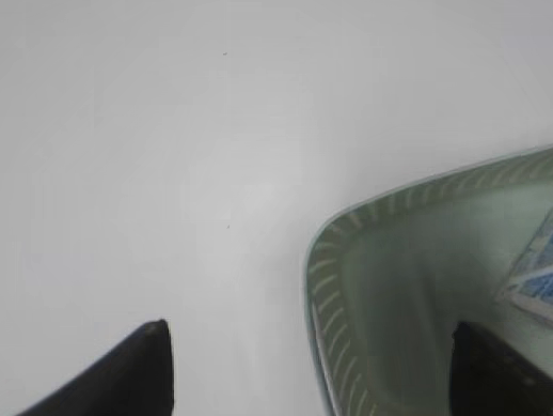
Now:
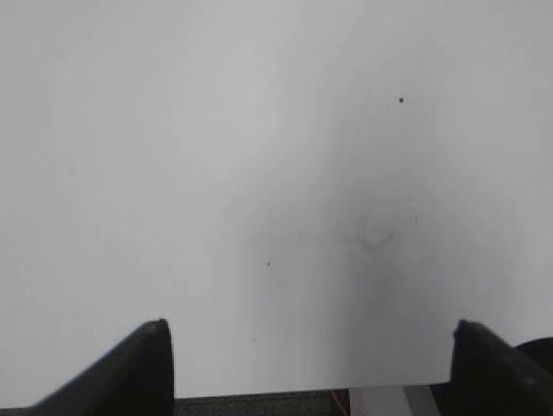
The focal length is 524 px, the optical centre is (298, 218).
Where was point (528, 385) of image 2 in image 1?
on the gripper
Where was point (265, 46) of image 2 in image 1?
out of view
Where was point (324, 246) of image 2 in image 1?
out of view
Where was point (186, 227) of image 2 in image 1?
out of view
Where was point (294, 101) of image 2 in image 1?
out of view
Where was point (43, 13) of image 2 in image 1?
out of view
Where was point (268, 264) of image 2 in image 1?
out of view
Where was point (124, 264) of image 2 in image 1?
out of view
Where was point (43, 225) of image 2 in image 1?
out of view
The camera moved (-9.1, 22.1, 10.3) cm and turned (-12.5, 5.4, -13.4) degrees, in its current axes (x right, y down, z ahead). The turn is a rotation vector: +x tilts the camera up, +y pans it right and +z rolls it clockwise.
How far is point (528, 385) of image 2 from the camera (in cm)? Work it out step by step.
Match in image 1: it moves with the camera, so can't triangulate
Depth by eye ~ 8.9 cm
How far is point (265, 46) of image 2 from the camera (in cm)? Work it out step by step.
Match in image 1: out of view, so can't triangulate
Depth by eye ~ 26.3 cm
